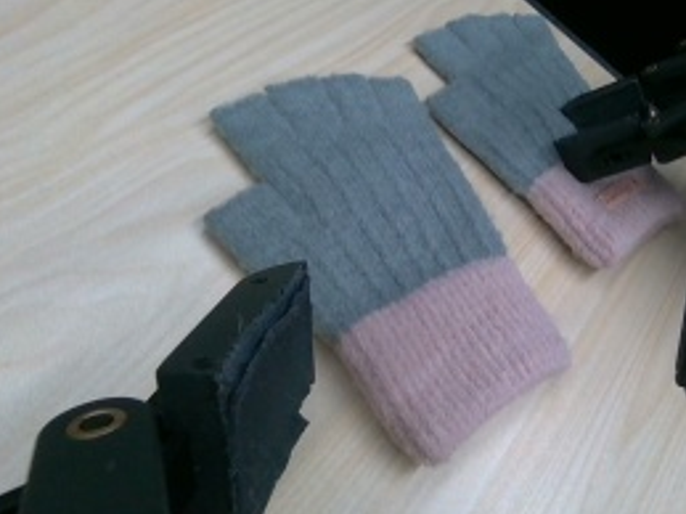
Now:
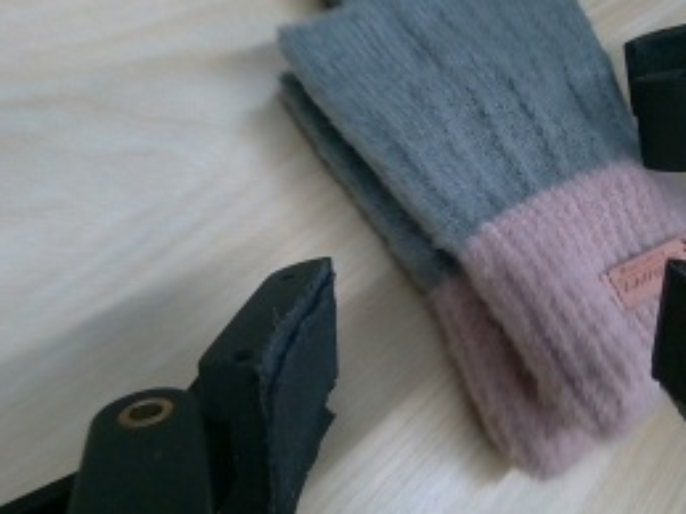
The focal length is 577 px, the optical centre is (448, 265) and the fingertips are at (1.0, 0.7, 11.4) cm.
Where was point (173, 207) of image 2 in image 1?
[141, 331]
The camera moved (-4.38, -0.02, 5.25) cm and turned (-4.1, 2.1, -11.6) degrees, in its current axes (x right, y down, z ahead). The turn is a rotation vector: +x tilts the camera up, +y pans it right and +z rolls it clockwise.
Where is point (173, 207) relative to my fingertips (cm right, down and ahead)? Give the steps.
Match in image 1: (141, 331)
Lens distortion: small
Corrected for the turn = (141, 331) rotated by (4.1, -2.1, 11.6) degrees = (111, 224)
Disparity in x = 111 - 173 = -62 px
Pixels from centre = 111 - 448 = -337 px
Depth = (focal length * move right - pixels from centre * move ahead) / disparity = (577 * (-4.38) - (-337) * 5.25) / (-62) = (-2527.26 - (-1769.25)) / (-62) = -758.01 / (-62) = 12.2 cm
Right of the camera = (x - centre x) * depth / focal length = (173 - 448) * 12.2 / 577 = -5.8 cm
Down from the camera = (y - centre y) * depth / focal length = (207 - 265) * 12.2 / 577 = -1.2 cm
Offset = (right, down, depth) - fingertips = (-5.8, -1.2, 12.2) - (1.0, 0.7, 11.4) = (-6.8, -1.9, 0.8) cm
Is that point where the fingertips would close? no
